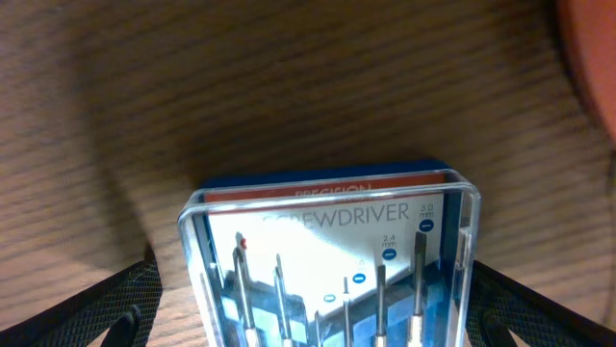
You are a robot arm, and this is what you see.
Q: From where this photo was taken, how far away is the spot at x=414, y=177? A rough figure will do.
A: 78 mm.
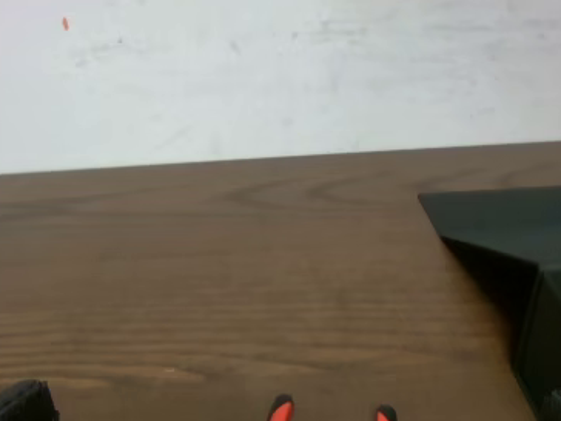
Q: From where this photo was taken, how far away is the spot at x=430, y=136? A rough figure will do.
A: 609 mm.
